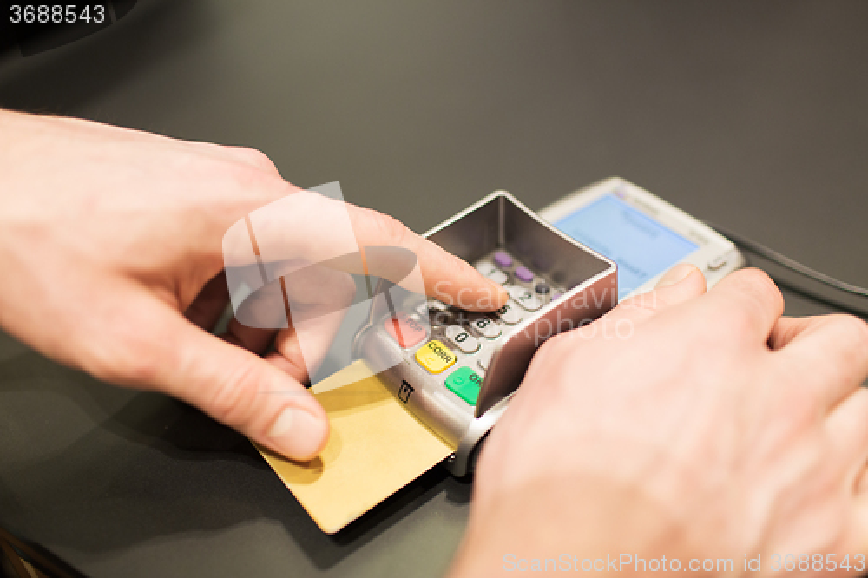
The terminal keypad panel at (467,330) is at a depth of 37 centimeters.
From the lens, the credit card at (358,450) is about 34 centimeters away.
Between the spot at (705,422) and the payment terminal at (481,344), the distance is 11 centimeters.
